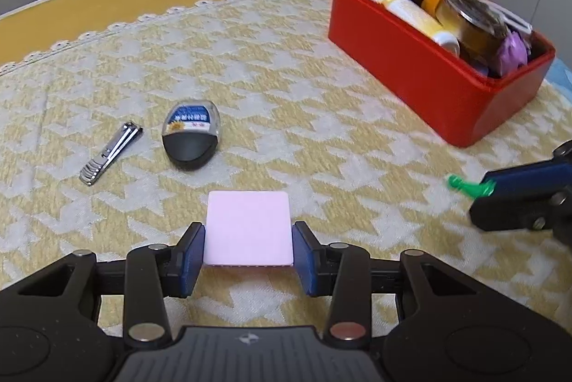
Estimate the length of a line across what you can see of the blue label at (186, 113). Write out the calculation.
Actual span ≈ 2.5 cm
Edges: (172, 113), (209, 114)
Span in the image = √((209 − 172)² + (114 − 113)²) = 37 px
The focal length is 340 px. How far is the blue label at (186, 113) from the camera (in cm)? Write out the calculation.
Depth = focal length × actual span ÷ span in the image = 340 × 2.5 ÷ 37 = 23.0 cm
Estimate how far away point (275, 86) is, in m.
0.276
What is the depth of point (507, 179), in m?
0.131
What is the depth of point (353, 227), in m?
0.190
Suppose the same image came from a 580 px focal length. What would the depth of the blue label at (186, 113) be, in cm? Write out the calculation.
Depth = focal length × actual span ÷ span in the image = 580 × 2.5 ÷ 37 = 39.2 cm
